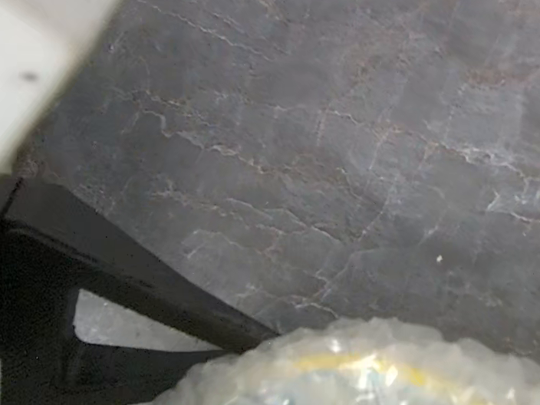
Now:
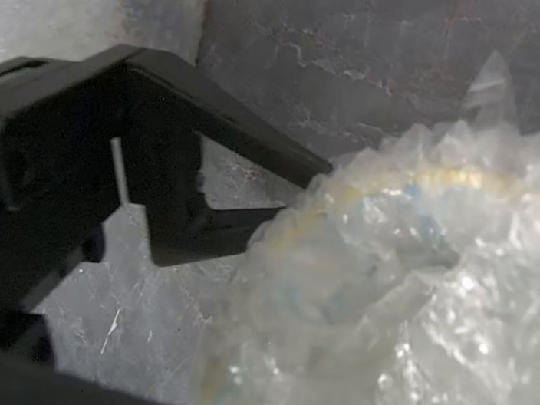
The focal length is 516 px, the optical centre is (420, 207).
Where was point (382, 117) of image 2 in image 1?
[252, 193]
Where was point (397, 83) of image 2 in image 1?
[269, 163]
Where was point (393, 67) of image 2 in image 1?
[265, 147]
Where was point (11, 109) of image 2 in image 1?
moved
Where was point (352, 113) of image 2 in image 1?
[221, 187]
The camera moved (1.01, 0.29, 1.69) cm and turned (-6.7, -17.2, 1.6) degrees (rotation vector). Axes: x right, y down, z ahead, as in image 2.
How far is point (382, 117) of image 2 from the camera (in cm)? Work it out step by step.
In image 1: (252, 193)
Lens distortion: small, but non-square pixels can throw off triangulation
Depth by eye: about 18.3 cm
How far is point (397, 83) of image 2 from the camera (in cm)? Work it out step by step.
In image 1: (269, 163)
Lens distortion: small, but non-square pixels can throw off triangulation
Depth by eye: about 18.1 cm
